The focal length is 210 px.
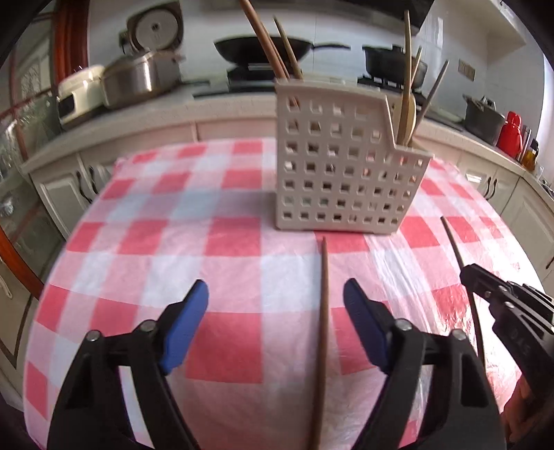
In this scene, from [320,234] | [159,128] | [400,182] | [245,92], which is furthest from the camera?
[245,92]

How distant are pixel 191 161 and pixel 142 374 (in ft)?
1.197

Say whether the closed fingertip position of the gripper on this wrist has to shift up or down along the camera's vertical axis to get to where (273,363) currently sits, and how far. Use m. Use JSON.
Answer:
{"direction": "down", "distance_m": 0.062}

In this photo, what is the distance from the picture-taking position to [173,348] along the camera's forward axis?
0.063 metres

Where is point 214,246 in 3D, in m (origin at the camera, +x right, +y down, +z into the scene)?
(-0.062, 0.019, 0.210)

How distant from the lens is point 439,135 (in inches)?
15.31

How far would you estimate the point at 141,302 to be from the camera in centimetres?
15.8

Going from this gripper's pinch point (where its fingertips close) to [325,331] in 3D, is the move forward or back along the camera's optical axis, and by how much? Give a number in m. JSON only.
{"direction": "forward", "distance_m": 0.019}

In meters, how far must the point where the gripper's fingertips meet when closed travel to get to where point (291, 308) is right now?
0.047

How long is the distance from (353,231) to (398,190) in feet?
0.233

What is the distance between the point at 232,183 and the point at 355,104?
20.6 centimetres

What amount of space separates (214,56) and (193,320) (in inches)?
40.38

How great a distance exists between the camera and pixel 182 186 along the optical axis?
0.956 feet

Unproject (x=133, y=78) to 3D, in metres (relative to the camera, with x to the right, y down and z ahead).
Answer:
(-0.438, -0.458, 0.422)

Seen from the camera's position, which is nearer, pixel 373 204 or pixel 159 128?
pixel 373 204

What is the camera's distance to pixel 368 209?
20.1 centimetres

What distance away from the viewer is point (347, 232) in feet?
0.752

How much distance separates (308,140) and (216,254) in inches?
5.29

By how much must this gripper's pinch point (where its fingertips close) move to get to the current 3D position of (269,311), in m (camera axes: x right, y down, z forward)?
(-0.005, 0.032, 0.032)

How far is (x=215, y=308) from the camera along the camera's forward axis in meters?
0.162

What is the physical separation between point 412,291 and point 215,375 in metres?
0.188

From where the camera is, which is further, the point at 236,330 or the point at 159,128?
the point at 159,128

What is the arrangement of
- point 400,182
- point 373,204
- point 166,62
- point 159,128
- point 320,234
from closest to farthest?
point 400,182 → point 373,204 → point 320,234 → point 159,128 → point 166,62

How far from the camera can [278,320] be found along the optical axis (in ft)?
0.516

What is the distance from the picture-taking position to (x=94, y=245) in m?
0.201

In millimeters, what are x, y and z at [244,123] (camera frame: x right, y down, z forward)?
(-64, -212, 395)

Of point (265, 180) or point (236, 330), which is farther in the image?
point (265, 180)
